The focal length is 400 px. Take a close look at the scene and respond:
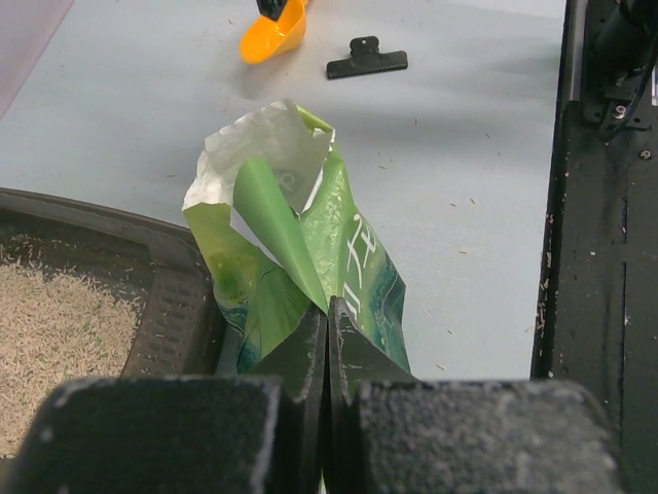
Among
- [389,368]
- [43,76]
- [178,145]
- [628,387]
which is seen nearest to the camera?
[389,368]

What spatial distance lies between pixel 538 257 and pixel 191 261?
0.34 metres

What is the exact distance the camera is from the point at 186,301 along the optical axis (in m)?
0.34

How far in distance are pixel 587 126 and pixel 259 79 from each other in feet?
1.30

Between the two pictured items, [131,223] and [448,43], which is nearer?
[131,223]

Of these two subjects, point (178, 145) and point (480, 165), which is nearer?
point (480, 165)

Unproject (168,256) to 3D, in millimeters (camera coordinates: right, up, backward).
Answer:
(-148, -2, -358)

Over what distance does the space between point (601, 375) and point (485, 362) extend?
0.329 feet

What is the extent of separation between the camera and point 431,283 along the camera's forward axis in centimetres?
40.7

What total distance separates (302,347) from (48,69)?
2.251ft

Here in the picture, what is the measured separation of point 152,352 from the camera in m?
0.34

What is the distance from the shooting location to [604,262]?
1.291 ft

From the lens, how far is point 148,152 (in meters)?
0.50

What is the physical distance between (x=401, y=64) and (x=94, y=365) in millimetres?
486

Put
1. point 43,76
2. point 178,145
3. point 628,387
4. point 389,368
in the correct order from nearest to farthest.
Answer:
point 389,368 → point 628,387 → point 178,145 → point 43,76

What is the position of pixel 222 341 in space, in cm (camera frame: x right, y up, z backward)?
(-10.3, -8.1, -37.4)

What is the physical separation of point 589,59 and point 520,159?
0.512 feet

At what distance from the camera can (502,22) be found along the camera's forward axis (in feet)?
1.69

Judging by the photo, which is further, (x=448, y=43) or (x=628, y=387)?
(x=448, y=43)

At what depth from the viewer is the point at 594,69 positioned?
0.46 meters

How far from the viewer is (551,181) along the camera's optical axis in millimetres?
433

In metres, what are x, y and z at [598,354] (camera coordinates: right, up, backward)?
(0.242, -0.091, -0.366)

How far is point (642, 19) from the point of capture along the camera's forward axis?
397 mm
